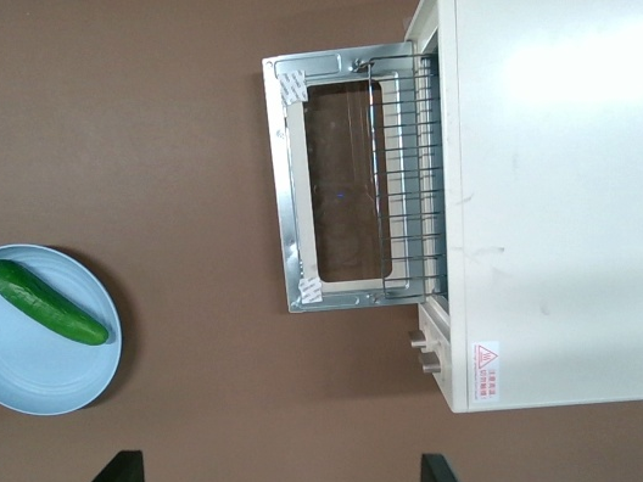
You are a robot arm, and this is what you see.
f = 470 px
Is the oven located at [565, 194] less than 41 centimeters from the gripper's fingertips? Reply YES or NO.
YES.

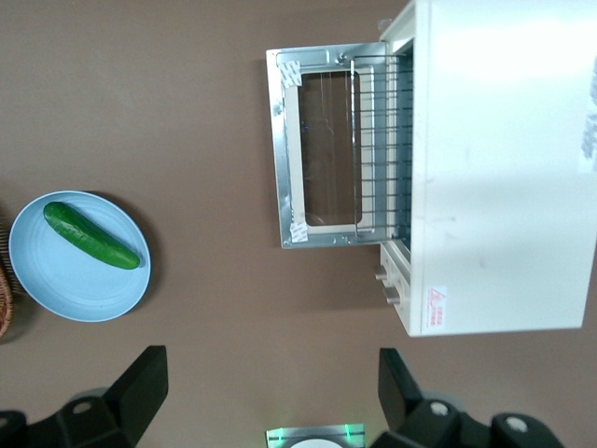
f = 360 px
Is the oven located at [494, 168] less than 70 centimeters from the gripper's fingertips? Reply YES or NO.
YES.

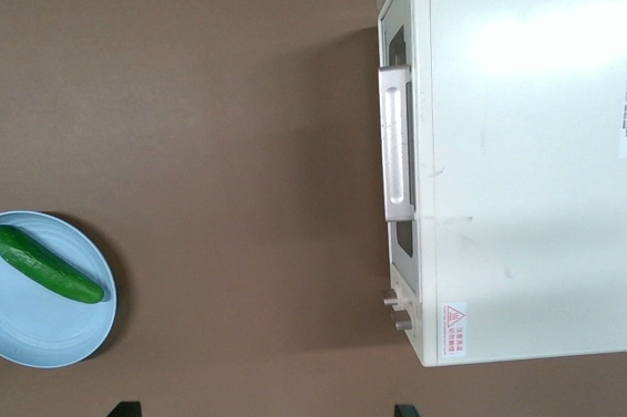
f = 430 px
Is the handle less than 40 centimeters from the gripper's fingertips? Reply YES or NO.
YES.

